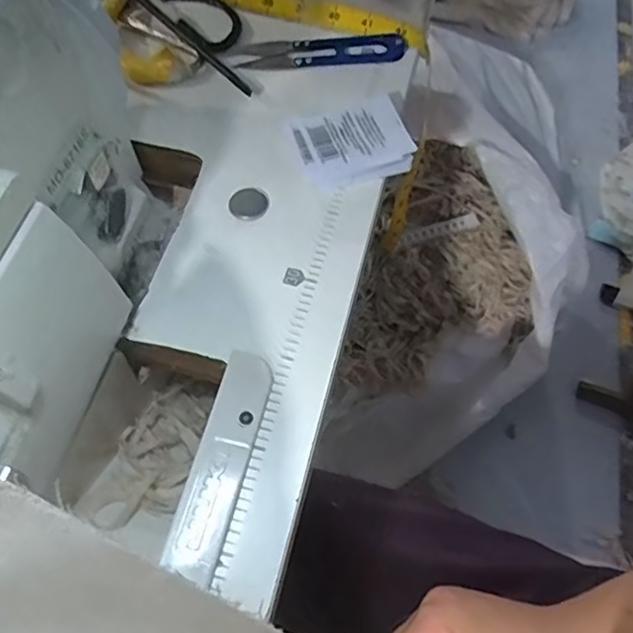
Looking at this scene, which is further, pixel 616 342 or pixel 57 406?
pixel 616 342

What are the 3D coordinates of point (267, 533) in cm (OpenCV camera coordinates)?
(-2.2, 9.8, 27.0)

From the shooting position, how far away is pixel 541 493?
3.391ft

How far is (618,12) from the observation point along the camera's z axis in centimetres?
159.4

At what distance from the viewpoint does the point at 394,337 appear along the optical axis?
0.77 meters

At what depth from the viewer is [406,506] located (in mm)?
455

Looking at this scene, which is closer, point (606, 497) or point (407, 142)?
point (407, 142)

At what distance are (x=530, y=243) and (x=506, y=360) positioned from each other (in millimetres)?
187

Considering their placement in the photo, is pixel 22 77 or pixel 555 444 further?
pixel 555 444

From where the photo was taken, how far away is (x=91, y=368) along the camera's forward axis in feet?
0.94

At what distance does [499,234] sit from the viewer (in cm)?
72.9

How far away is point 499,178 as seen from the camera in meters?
0.65

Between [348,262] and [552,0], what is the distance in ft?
5.35

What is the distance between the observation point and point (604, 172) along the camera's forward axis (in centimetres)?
137.2

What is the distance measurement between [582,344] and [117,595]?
3.736ft

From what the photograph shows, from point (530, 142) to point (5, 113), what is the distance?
70.9cm

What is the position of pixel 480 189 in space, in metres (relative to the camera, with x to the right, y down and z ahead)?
(0.200, -0.155, 0.730)

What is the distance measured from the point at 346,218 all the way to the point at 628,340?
1021mm

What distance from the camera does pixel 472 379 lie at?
0.77 m

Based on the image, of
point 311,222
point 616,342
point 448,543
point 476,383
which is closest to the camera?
point 311,222

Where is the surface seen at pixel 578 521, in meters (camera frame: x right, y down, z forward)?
(0.443, 0.346, 1.013)

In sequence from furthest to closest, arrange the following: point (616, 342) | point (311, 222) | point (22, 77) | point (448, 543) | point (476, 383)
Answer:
point (616, 342) → point (476, 383) → point (448, 543) → point (311, 222) → point (22, 77)

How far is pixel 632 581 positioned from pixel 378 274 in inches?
18.38
